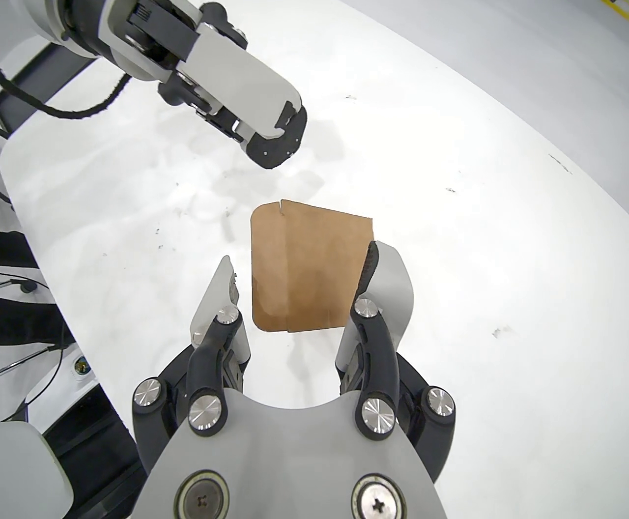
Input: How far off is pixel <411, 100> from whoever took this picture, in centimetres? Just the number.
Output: 29.8
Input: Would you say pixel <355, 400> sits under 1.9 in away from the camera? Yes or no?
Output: No.
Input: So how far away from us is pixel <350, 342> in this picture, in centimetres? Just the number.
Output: 8.2
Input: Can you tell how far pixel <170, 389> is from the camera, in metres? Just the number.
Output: 0.073
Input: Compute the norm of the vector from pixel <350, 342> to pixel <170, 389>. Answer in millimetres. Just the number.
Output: 60
